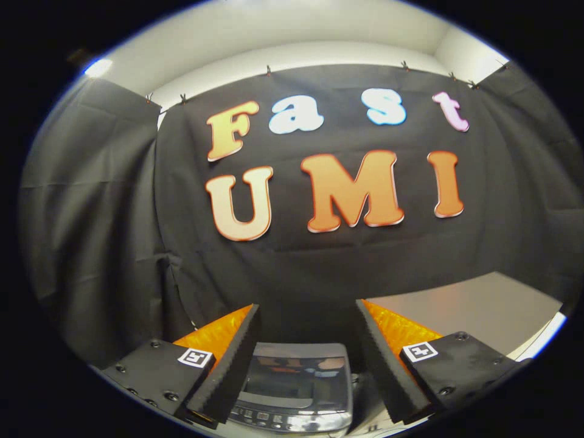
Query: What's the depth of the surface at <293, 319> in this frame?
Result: Looks like 75.7 centimeters.
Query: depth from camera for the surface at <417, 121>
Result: Roughly 67.1 centimeters from the viewpoint.
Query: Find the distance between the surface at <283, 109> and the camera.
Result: It's 79.9 centimeters away.
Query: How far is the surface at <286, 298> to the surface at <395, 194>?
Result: They're about 64.8 centimeters apart.
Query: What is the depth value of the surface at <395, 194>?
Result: Looks like 68.5 centimeters.
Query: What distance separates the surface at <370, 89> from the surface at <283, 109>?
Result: It's about 44.2 centimeters.
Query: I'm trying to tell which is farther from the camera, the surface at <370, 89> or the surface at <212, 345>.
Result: The surface at <370, 89>, it's more distant.
